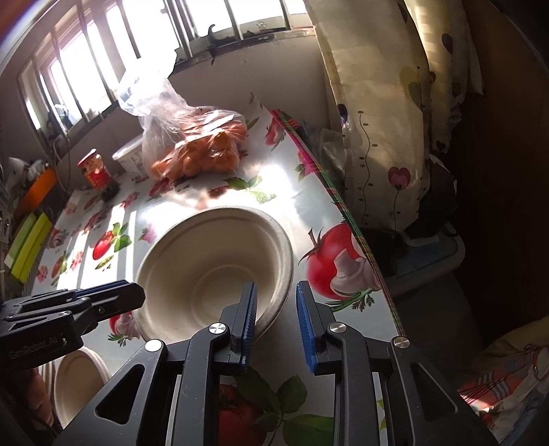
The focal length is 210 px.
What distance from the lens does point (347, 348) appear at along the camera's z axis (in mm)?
66

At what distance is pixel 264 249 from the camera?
0.169m

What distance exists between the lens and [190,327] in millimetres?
149

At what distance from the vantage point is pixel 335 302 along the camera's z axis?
0.153 meters

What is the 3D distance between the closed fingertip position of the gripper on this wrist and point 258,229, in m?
0.058

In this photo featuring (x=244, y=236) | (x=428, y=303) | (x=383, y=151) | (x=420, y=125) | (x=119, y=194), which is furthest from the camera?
(x=428, y=303)

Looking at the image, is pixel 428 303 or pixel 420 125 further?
pixel 428 303

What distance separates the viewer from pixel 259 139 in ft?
1.180

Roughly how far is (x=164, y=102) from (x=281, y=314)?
30.4 centimetres

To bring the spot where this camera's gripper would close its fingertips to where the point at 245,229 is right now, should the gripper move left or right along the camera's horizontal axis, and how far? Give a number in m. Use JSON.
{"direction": "left", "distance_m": 0.025}

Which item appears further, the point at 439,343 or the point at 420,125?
the point at 439,343

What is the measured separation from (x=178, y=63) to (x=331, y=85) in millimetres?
434

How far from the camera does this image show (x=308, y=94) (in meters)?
0.497

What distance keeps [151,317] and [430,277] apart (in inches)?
24.09

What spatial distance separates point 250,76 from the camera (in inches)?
17.62

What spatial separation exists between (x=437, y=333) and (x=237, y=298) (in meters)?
0.794

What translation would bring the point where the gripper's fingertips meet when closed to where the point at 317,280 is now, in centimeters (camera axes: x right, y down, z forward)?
(3.5, 0.3, 4.1)

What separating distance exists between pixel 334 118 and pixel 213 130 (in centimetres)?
38.0

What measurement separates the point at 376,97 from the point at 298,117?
0.324 m

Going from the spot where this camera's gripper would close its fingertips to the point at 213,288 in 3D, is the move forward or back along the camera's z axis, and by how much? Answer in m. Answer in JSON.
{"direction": "forward", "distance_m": 0.052}

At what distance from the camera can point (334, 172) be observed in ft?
1.568

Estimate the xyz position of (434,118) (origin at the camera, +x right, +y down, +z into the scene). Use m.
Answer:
(0.512, -0.367, 0.452)

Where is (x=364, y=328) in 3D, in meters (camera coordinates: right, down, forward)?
(0.066, 0.068, 0.131)

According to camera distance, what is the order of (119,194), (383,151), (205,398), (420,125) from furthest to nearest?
1. (119,194)
2. (383,151)
3. (420,125)
4. (205,398)

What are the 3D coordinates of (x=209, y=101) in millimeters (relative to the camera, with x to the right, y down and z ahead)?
(-177, -362, 478)

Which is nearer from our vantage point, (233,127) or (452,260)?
(233,127)

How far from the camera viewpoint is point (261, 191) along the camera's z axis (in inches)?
10.54
